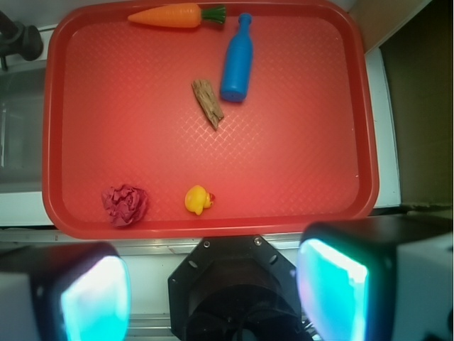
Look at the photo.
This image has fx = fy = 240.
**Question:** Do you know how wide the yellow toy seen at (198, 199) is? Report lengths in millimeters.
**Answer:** roughly 29 millimeters

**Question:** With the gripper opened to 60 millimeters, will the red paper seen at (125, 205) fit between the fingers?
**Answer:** yep

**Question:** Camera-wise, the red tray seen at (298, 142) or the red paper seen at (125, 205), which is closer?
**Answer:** the red paper

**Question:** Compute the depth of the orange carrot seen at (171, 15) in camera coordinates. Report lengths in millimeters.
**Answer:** roughly 263 millimeters

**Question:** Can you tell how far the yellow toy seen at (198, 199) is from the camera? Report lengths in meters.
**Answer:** roughly 0.251 meters

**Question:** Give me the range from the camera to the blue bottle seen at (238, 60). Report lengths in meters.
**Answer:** roughly 0.255 meters

